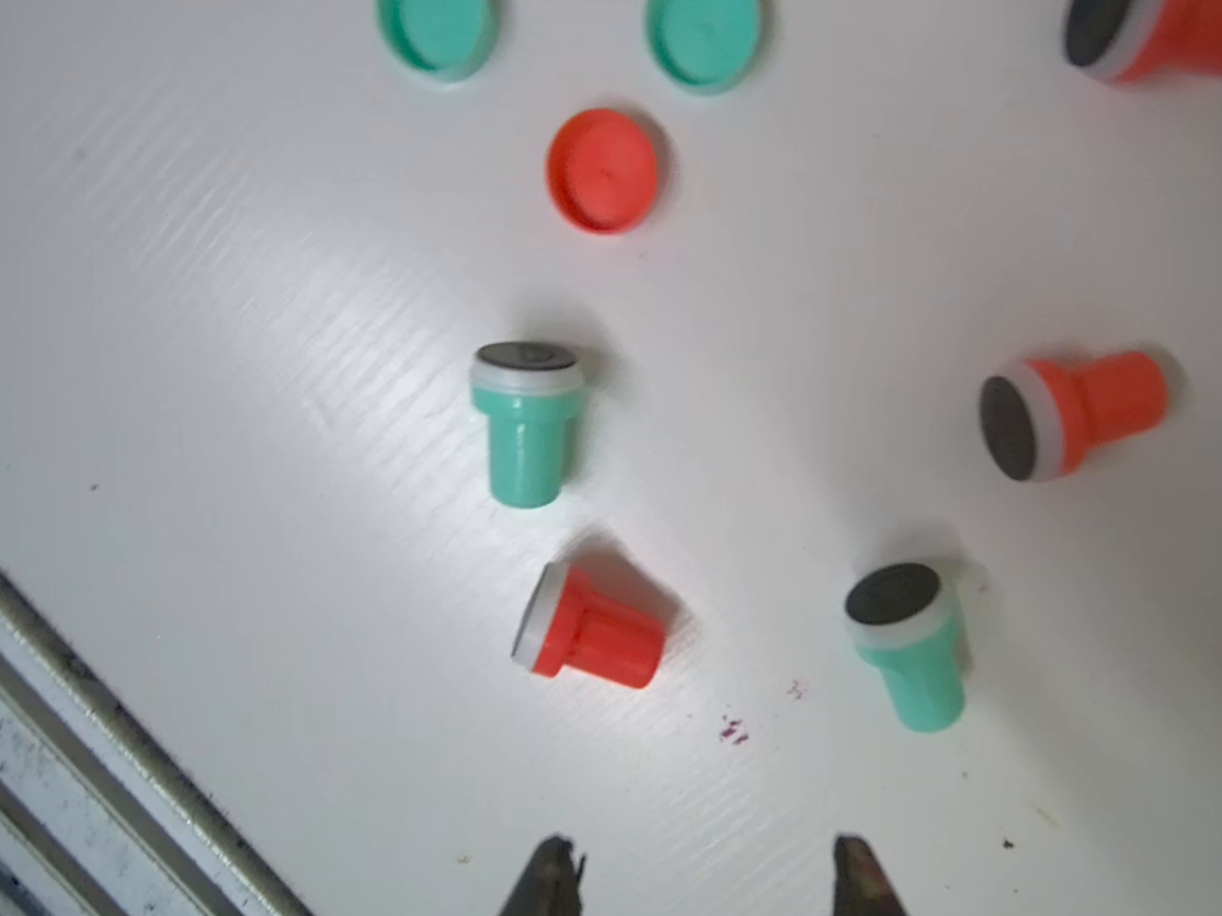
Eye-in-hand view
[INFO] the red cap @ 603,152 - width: 2.8 cm
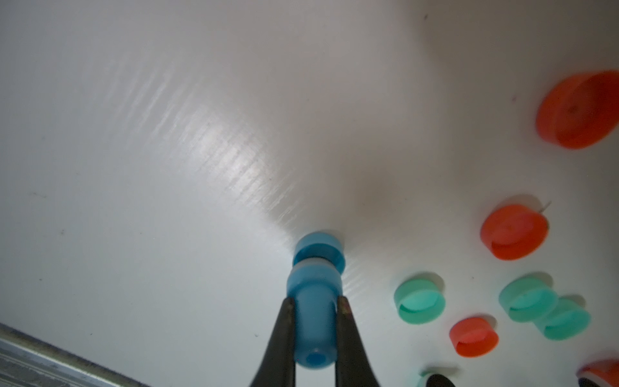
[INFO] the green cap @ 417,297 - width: 2.6 cm
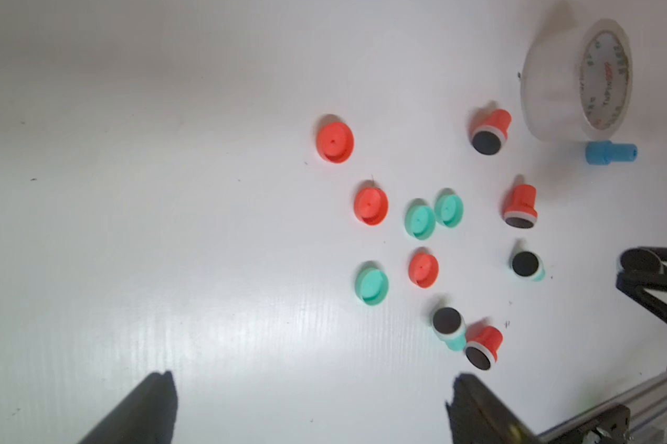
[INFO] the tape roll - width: 10.3 cm
